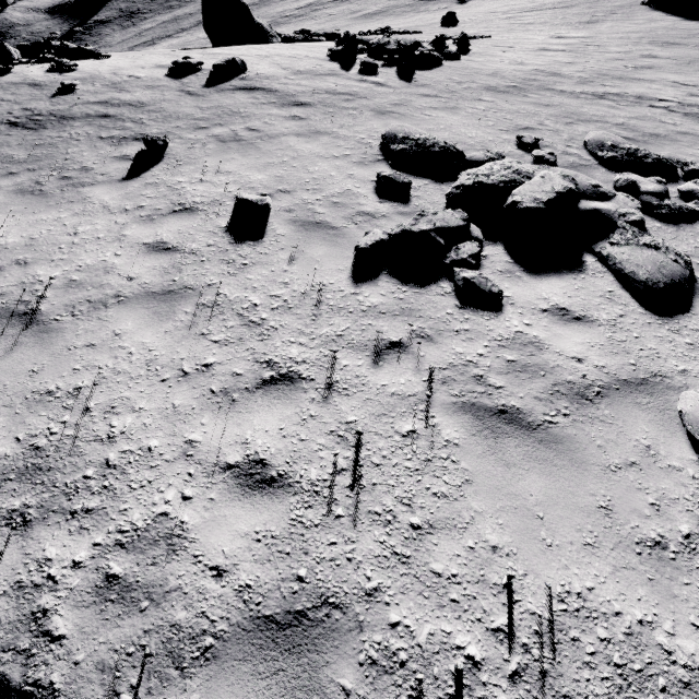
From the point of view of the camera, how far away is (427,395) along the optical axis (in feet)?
11.8

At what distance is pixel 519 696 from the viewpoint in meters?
2.33

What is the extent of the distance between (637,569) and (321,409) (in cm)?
296

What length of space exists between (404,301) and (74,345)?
410 cm

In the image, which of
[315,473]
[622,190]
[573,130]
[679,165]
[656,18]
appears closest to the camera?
[315,473]

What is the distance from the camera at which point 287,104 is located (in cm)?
970

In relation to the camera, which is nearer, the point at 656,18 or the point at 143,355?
the point at 143,355

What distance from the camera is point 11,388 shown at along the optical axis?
149 inches

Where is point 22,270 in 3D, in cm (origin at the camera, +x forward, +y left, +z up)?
(510, 477, 115)

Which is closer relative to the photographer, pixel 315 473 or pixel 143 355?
pixel 315 473

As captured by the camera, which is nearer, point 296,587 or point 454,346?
point 296,587

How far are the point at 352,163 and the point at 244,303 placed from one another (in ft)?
14.5

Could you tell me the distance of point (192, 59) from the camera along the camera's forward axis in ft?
39.3

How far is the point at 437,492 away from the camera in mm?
3105

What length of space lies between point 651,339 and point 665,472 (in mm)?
1883

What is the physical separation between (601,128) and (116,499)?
12.6 meters

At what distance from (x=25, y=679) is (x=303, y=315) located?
3.76 metres

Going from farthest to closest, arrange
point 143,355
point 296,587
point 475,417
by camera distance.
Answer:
1. point 143,355
2. point 475,417
3. point 296,587

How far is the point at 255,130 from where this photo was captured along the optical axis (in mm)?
8469

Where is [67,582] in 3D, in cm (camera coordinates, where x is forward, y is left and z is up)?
(266, 215, -177)

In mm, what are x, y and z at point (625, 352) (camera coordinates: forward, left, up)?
(4215, -3326, -33)

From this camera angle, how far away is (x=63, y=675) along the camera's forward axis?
2.33 meters

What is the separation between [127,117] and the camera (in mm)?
9234
